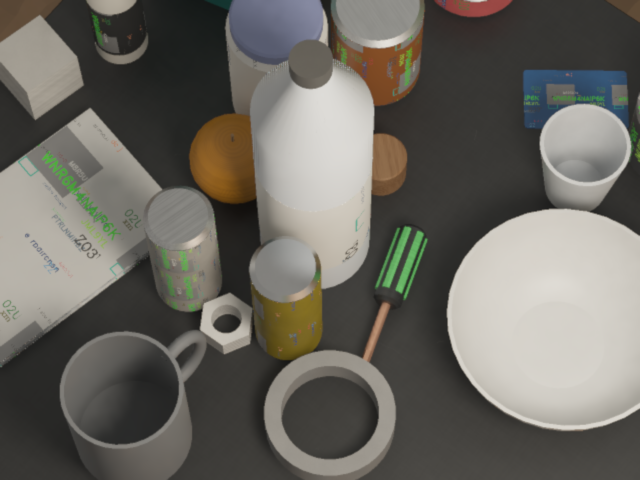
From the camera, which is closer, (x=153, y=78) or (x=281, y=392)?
(x=281, y=392)

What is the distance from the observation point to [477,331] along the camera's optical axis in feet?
5.554

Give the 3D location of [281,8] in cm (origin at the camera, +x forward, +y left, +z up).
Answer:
(166.5, 3.0, 17.8)

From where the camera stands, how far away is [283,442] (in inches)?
65.13

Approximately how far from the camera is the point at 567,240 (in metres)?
1.706

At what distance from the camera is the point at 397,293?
170.4 cm

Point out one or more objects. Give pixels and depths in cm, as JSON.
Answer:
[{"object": "block", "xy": [38, 67], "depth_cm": 175.2}, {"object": "can", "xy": [287, 297], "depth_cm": 158.4}]

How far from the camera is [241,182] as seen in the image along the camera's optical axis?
170.9 cm

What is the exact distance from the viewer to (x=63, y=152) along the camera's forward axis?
1.768 metres

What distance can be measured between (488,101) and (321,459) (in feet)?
1.136

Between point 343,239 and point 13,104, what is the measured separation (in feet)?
1.078

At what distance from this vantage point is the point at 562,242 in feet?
5.602

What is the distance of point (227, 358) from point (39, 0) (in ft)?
3.300

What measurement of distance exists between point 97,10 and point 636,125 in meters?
0.439

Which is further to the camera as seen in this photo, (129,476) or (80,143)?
(80,143)

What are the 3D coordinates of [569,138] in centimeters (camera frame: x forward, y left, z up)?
(173.9, -20.1, 8.2)

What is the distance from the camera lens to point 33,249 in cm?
173.4
